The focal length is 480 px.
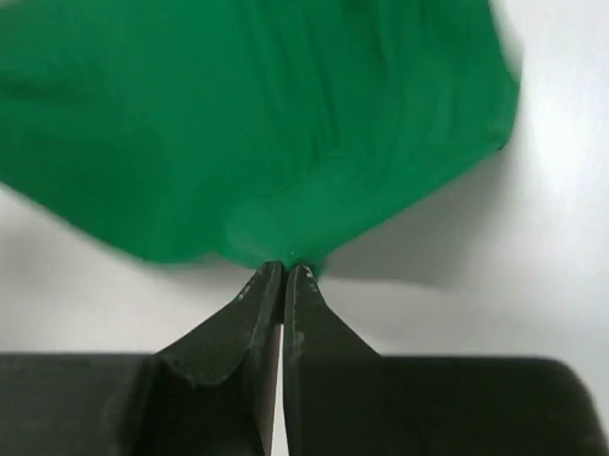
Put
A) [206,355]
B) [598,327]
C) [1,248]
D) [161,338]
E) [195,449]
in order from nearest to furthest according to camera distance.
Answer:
[195,449]
[206,355]
[598,327]
[161,338]
[1,248]

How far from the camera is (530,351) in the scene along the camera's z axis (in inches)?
12.76

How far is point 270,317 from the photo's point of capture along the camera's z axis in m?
0.12

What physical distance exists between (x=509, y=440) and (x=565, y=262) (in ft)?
1.10

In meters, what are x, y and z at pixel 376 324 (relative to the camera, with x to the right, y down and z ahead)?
(0.055, 0.074, 0.366)

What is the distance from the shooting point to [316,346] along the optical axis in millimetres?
87

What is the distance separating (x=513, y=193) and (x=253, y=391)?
11.94 inches

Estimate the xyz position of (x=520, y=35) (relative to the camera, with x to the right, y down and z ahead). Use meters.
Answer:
(0.159, -0.142, 0.348)

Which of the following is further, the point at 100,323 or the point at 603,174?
the point at 100,323

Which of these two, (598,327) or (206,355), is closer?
(206,355)

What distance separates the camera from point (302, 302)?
0.11 m

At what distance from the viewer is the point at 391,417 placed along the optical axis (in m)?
0.03

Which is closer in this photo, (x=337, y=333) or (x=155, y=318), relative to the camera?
(x=337, y=333)

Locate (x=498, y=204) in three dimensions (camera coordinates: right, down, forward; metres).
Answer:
(0.139, -0.017, 0.342)

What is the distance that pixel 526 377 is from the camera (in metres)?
0.03

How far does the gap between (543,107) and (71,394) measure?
370mm

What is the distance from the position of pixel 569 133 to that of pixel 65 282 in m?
0.48

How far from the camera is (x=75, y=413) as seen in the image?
1.28 inches

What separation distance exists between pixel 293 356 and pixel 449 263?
28.9cm

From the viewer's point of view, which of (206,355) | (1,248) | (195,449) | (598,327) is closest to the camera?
(195,449)

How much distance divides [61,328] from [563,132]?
49.6cm

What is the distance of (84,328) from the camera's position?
483 mm

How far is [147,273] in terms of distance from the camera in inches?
18.05
